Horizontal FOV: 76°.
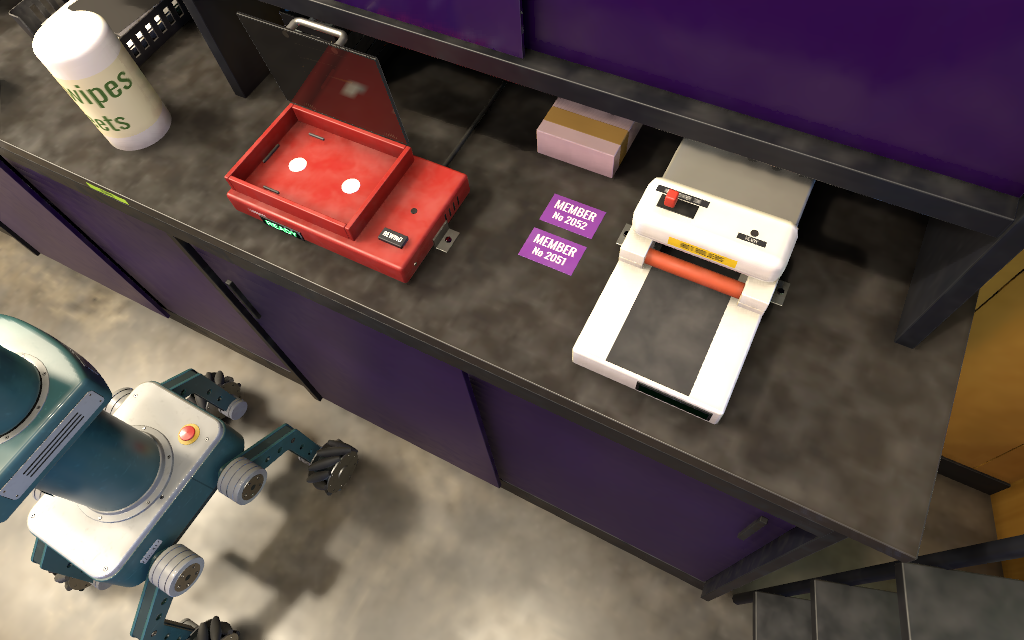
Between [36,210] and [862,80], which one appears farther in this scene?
[36,210]

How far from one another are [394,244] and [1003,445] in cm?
147.3

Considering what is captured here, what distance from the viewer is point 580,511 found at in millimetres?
1549

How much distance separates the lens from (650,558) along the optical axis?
1603 mm

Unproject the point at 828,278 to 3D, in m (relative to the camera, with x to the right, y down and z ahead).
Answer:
(0.438, -0.057, 0.904)

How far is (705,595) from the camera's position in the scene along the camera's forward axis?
1474mm

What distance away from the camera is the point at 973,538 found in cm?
164.2

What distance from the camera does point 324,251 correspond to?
97.9 cm

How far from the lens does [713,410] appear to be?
78.5 centimetres

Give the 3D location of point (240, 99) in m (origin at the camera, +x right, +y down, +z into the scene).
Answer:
(-0.476, -0.387, 1.145)

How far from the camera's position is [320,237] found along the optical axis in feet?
3.09

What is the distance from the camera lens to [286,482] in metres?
1.82

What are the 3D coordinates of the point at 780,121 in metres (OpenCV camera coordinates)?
(0.284, -0.210, 0.691)

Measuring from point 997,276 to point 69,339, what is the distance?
244.8 centimetres

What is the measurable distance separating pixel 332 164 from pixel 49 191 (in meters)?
0.88

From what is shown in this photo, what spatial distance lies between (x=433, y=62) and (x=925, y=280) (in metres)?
0.85

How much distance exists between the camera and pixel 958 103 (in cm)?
58.6

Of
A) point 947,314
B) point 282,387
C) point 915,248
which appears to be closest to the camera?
point 947,314

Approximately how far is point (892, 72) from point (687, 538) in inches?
37.53

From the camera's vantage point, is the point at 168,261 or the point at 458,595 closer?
the point at 168,261

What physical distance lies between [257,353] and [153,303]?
34.5cm

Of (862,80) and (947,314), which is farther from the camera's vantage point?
(947,314)

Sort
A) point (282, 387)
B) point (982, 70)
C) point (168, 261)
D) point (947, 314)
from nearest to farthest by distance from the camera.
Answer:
point (982, 70) → point (947, 314) → point (168, 261) → point (282, 387)
